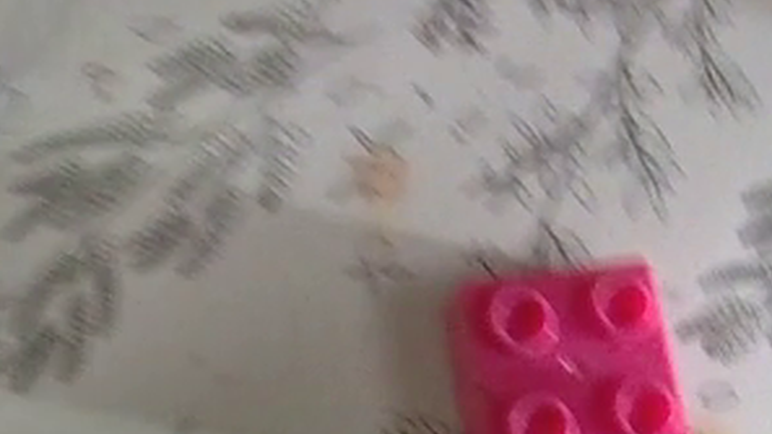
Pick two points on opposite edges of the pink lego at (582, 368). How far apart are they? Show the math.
True size ≈ 3.3 cm
Endpoints: (455, 390), (668, 354)
Size in the image = sqrt((668 - 455)^2 + (390 - 354)^2) = 216 px
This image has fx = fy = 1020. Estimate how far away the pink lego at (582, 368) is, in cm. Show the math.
Depth = focal length * true size / size in the image = 1020 * 3.3 / 216 = 15.6 cm
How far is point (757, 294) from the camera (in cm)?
18.2
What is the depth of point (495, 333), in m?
0.151
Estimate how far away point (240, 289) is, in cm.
17.3
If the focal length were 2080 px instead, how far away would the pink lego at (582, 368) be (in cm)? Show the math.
Depth = focal length * true size / size in the image = 2080 * 3.3 / 216 = 31.8 cm
